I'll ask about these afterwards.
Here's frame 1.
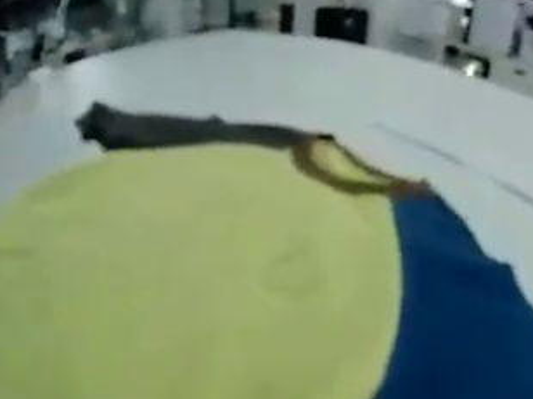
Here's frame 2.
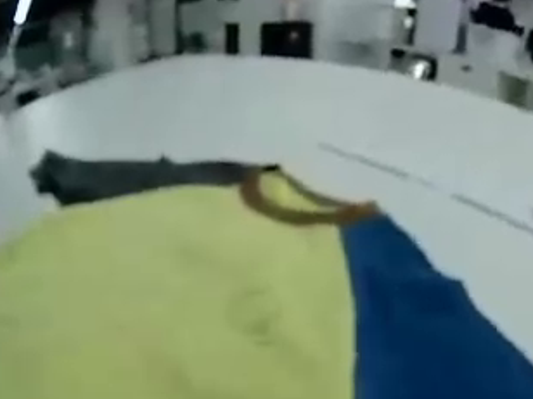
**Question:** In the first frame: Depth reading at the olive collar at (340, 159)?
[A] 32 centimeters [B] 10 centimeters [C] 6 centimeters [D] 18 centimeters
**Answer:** [A] 32 centimeters

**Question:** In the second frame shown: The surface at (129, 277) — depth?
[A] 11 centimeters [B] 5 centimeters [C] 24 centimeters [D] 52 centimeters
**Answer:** [C] 24 centimeters

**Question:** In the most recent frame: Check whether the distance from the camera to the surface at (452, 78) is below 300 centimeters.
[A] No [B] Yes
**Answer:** [B] Yes

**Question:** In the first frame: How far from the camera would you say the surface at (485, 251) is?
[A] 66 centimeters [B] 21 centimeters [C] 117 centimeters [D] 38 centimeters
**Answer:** [B] 21 centimeters

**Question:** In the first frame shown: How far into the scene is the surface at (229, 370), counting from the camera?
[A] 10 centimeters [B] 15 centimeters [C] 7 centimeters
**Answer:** [B] 15 centimeters

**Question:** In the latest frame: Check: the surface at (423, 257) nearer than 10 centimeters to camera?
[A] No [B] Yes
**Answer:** [A] No

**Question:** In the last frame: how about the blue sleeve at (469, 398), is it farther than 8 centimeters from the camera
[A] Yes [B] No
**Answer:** [A] Yes

